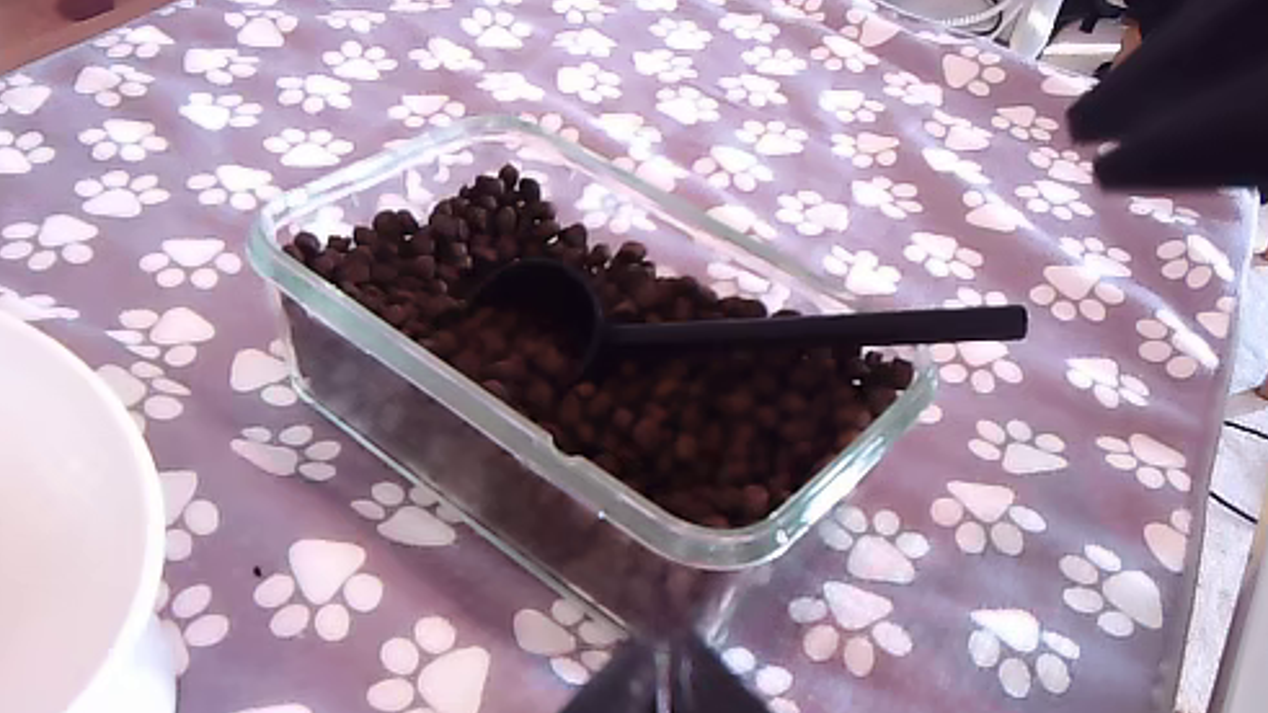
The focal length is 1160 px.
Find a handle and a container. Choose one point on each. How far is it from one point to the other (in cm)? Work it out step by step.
Handle: pixel (980, 321), depth ~ 32.4 cm
Container: pixel (584, 530), depth ~ 30.1 cm
Offset across the image ~ 12.2 cm
Depth offset = 32.4 - 30.1 = 2.3 cm
Straight-line distance = sqrt(offset across the image**2 + depth offset**2) = sqrt(12.2**2 + 2.3**2) = 12.4 cm
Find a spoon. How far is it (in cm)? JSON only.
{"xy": [543, 285], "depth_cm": 35.7}
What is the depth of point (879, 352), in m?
0.34
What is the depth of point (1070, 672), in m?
0.33
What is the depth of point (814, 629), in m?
0.33
